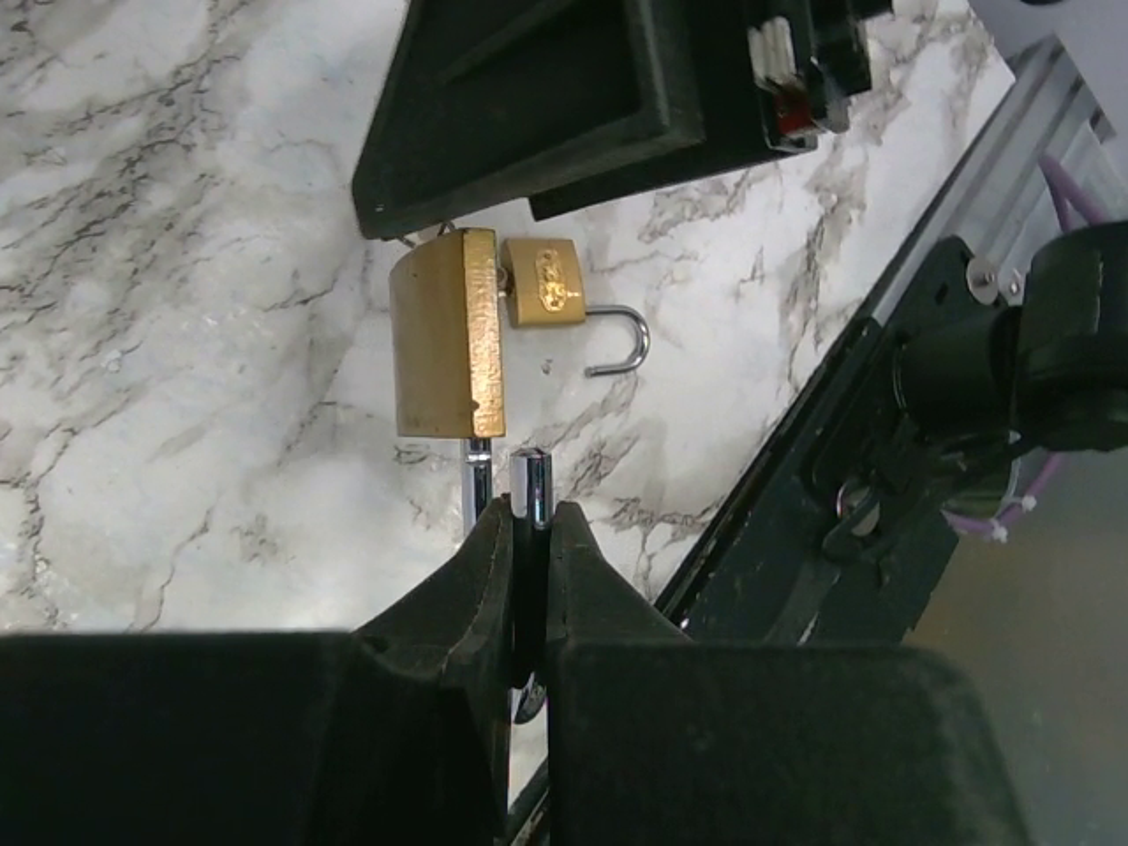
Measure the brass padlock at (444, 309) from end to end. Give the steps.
Real span ≈ 4.8 cm
Opposite edges: (441, 237), (451, 438)
Apparent span = sqrt((451 - 441)^2 + (438 - 237)^2) = 201 px
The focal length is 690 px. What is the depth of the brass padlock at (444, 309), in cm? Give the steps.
Distance from the camera = focal length * real span / apparent span = 690 * 4.8 / 201 = 16.5 cm
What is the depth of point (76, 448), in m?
0.218
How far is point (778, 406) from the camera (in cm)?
35.0
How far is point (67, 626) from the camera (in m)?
0.212
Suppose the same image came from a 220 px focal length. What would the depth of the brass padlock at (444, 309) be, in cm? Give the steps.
Distance from the camera = focal length * real span / apparent span = 220 * 4.8 / 201 = 5.3 cm
